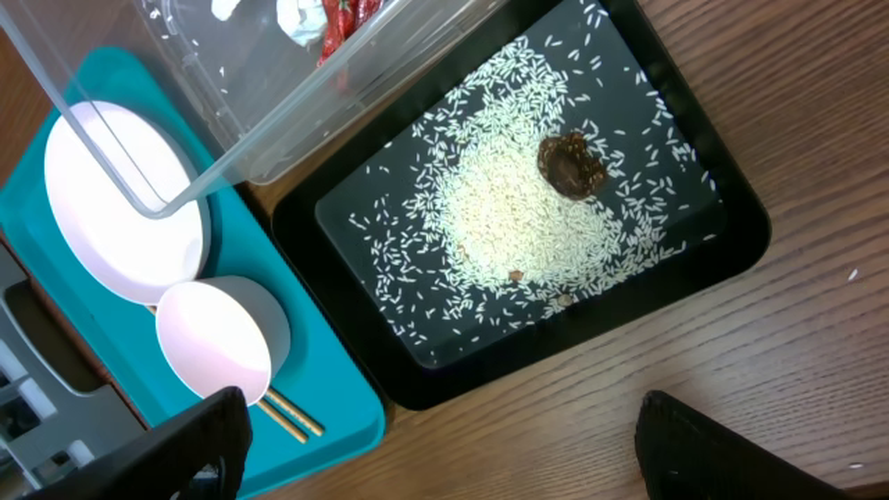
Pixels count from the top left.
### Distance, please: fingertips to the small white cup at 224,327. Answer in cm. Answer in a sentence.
The gap between the jaw tips and the small white cup at 224,327 is about 38.2cm.

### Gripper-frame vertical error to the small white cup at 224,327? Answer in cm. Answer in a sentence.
The up/down offset of the small white cup at 224,327 from the tool axis, in the tool frame, is 16.9cm down.

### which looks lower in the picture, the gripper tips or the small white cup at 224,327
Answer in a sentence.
In the picture, the gripper tips appear lower than the small white cup at 224,327.

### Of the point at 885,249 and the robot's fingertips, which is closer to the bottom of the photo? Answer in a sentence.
The robot's fingertips are nearer the bottom of the photo than the point at 885,249.

